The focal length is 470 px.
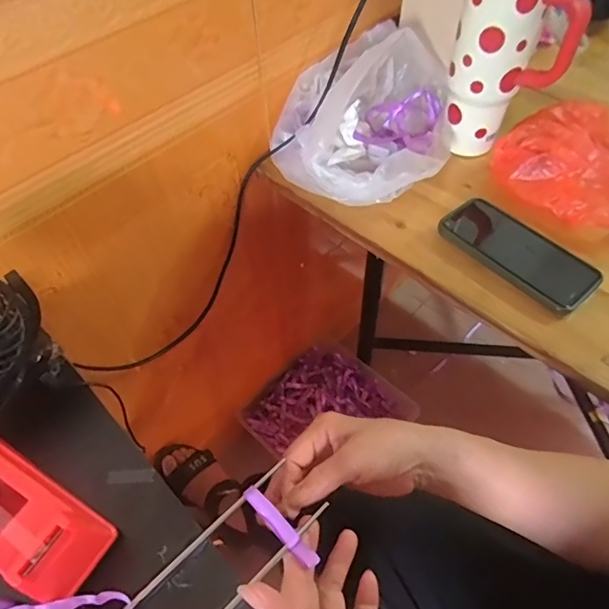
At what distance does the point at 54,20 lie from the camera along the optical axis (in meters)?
0.380

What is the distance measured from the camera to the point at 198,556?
0.341 meters

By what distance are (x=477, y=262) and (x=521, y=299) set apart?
0.195 feet

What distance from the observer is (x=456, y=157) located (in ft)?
2.043

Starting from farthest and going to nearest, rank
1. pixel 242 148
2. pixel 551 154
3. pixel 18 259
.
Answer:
1. pixel 242 148
2. pixel 551 154
3. pixel 18 259

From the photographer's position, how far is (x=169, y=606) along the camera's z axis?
323mm

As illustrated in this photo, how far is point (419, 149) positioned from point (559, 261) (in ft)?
0.677

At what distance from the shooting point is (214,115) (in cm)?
56.0

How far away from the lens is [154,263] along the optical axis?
24.19 inches

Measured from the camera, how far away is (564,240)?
525 millimetres

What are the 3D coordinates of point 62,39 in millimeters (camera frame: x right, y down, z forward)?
(-201, -219, 391)

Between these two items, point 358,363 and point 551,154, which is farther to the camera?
point 358,363

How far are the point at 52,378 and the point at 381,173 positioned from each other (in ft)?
1.318

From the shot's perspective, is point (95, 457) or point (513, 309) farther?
point (513, 309)

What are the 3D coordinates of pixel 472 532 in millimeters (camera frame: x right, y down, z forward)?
(162, 220, 459)

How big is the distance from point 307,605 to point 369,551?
0.164m

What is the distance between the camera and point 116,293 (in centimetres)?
59.5

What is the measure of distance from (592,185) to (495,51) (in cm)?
18.2

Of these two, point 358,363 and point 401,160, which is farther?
point 358,363

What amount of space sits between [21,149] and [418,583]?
1.764 ft

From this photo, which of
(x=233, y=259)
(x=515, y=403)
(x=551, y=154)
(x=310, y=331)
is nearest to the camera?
(x=551, y=154)

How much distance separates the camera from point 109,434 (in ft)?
1.316

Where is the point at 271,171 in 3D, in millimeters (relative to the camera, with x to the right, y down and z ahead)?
(-43, -174, 622)
